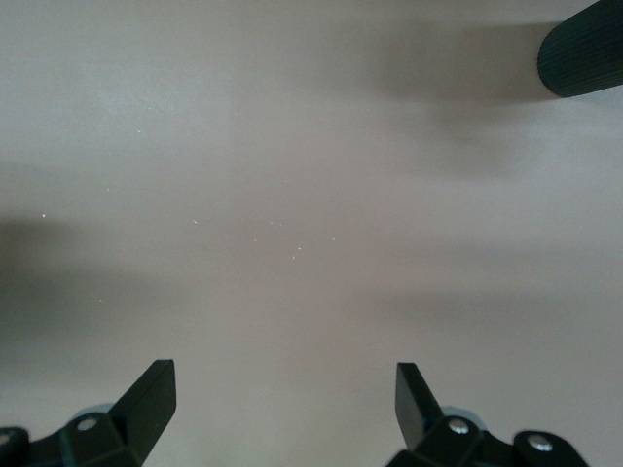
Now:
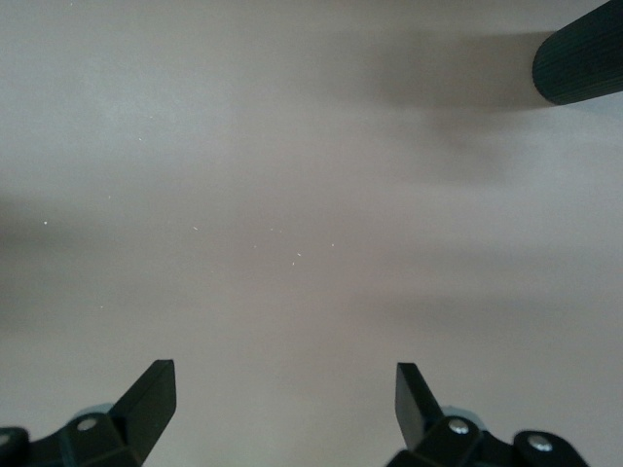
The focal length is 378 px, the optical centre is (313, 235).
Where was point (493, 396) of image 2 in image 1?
[493, 391]
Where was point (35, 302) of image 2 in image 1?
[33, 295]
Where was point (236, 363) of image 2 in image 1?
[235, 357]
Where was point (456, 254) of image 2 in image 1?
[457, 248]
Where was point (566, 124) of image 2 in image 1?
[570, 117]
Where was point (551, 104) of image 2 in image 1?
[556, 97]
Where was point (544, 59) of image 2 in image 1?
[550, 51]
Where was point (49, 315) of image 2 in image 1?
[47, 309]
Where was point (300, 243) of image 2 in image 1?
[300, 237]
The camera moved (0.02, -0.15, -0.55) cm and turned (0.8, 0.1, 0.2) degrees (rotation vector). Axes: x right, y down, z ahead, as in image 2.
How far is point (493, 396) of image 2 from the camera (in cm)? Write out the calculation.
In image 1: (493, 391)
Lens distortion: small
Corrected for the turn = (493, 391) rotated by (-0.8, -0.1, -0.2) degrees = (494, 396)
Parallax in x = 494 - 493 = 1 px, too small to triangulate
Depth by eye ≈ 59.1 cm
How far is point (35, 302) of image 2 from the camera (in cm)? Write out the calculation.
In image 1: (33, 295)
Lens distortion: small
Corrected for the turn = (33, 295) rotated by (-0.8, -0.1, -0.2) degrees = (32, 301)
Parallax in x = 32 - 35 = -3 px, too small to triangulate
Depth by eye ≈ 57.1 cm
